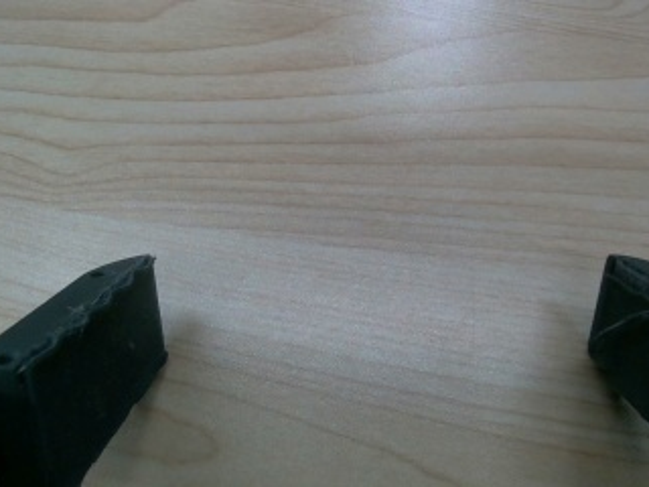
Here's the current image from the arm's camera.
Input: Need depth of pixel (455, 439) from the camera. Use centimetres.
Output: about 8.7cm
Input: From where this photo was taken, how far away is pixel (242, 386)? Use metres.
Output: about 0.093m
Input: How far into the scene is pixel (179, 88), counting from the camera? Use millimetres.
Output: about 131mm
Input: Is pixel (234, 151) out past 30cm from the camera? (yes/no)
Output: no
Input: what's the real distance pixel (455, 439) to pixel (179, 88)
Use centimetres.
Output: about 11.8cm
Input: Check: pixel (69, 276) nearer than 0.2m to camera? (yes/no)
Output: yes
